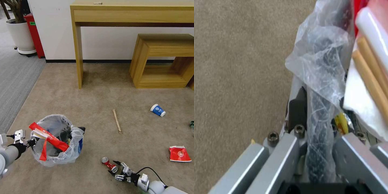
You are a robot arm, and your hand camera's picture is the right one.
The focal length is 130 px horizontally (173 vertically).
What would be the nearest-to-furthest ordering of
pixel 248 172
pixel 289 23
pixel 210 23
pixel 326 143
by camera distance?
pixel 248 172, pixel 326 143, pixel 210 23, pixel 289 23

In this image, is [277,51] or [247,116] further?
[277,51]

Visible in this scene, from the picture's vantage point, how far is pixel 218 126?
0.358 meters

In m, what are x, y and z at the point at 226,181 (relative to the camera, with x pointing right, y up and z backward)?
(-0.031, -0.030, -0.063)

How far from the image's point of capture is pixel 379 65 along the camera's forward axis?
0.285 ft

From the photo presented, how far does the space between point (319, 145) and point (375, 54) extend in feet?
0.202

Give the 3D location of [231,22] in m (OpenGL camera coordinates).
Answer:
(-0.200, 0.189, -0.448)

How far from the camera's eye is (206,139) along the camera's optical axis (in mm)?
343

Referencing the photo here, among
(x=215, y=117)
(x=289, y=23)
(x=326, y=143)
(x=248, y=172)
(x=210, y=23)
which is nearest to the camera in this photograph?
(x=248, y=172)

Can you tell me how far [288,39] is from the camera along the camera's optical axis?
1.647ft

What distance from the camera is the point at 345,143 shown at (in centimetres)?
8.3

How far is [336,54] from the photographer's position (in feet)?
0.357

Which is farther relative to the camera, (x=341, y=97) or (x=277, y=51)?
(x=277, y=51)

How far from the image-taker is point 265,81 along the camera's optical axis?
43.4cm

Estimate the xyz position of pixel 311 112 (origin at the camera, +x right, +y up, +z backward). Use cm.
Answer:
(1.7, -1.0, -10.8)

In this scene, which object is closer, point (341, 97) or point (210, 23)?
point (341, 97)

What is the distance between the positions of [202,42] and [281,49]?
247 mm

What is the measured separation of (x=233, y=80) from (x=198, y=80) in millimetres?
92

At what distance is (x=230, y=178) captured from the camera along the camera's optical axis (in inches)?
2.51

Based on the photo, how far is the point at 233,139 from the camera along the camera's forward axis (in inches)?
14.24

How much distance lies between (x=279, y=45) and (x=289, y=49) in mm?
37

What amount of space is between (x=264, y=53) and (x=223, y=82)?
0.151 m

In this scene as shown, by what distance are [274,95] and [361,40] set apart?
35.6 cm
